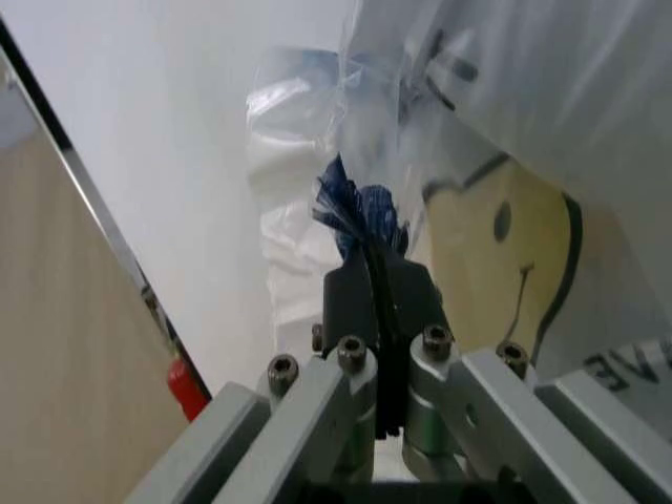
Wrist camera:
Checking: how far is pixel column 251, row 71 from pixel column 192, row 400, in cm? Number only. 64.1
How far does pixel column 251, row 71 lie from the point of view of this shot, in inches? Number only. 15.5
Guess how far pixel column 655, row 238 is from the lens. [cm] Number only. 20.9
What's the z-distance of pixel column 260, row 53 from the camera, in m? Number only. 0.373
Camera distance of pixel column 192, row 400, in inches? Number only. 32.0
